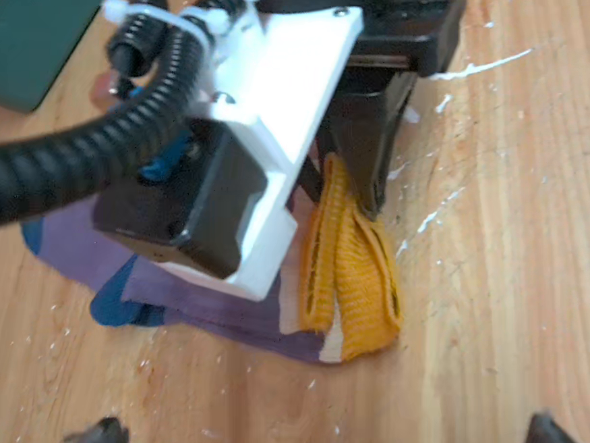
What is the depth value of the point at (342, 418)?
Answer: 225 millimeters
Estimate the distance between the camera and the point at (455, 109).
Answer: 224 millimeters
What's the distance to the point at (385, 283) from the camera position?
Answer: 214 millimeters
how far the point at (541, 165) from the point at (455, 109)
Answer: 49 millimeters
depth from camera for the point at (541, 165)
Answer: 198 millimeters
Tell me the distance between the camera and the point at (278, 194).
Answer: 128 millimeters
Estimate depth: the point at (282, 417).
Answer: 243 millimeters
